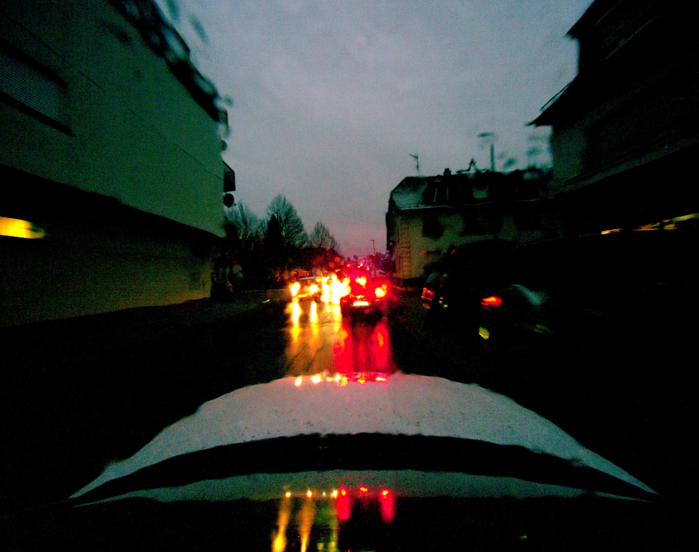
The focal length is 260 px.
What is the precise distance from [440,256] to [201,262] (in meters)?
17.0

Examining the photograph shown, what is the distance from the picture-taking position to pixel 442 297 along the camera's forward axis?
7.56m

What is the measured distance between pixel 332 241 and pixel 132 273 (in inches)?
1751

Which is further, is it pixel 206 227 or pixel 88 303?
pixel 206 227

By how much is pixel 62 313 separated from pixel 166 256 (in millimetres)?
4243

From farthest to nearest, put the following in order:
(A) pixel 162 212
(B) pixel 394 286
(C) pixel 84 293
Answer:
(B) pixel 394 286
(A) pixel 162 212
(C) pixel 84 293

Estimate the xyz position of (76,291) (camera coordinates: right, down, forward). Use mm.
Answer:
(-7549, 468, 7110)

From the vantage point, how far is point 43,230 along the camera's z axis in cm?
644

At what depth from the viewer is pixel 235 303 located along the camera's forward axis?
15007 millimetres

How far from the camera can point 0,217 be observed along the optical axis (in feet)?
18.7

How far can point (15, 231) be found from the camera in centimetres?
590

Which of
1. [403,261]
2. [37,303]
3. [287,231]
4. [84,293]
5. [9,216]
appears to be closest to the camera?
[9,216]

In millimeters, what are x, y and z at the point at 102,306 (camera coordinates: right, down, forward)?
(-7517, 956, 7815)

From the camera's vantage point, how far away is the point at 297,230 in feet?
109

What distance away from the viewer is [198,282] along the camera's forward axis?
1274 cm

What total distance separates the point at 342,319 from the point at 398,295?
8.30 m

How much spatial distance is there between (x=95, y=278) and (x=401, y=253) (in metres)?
19.1

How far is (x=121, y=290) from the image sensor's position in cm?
848

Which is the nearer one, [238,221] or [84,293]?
[84,293]

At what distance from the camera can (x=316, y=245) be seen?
181ft

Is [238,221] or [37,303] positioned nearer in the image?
[37,303]

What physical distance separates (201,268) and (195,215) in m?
2.98

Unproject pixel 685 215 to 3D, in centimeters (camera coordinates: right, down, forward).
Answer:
(843, -149, 665)
